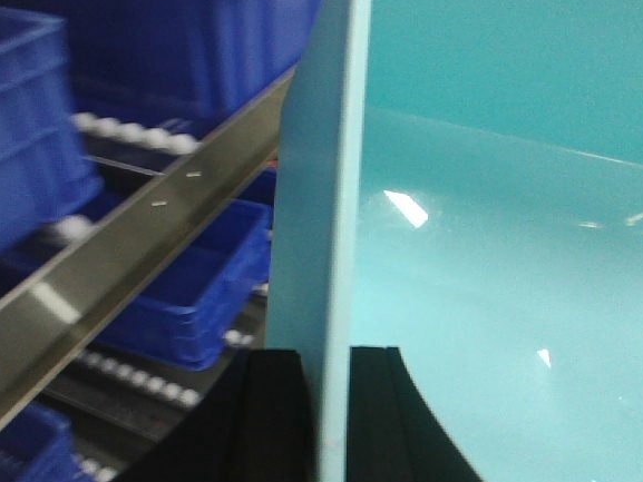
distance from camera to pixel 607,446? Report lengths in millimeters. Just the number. 214
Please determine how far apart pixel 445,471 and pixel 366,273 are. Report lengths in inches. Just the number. 6.2
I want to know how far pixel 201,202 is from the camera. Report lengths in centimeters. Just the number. 59.7
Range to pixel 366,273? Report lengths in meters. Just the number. 0.233
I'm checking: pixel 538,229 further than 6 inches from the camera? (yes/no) Yes.
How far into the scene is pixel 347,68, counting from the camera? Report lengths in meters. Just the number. 0.117
